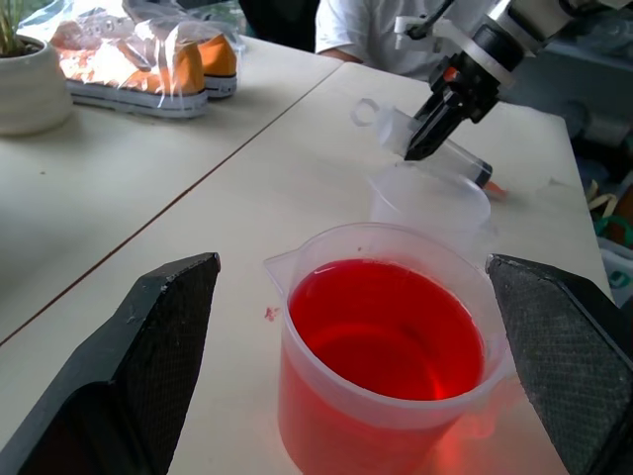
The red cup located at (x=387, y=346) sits 0.200 m from the camera.
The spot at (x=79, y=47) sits 0.449 m from the camera.
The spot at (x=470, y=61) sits 0.344 m from the camera.
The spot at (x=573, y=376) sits 0.069 m from the camera.
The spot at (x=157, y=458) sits 0.066 m from the camera.
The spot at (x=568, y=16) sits 0.311 m from the camera.
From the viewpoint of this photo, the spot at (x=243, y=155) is 0.410 m away.
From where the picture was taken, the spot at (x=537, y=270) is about 0.081 m away.
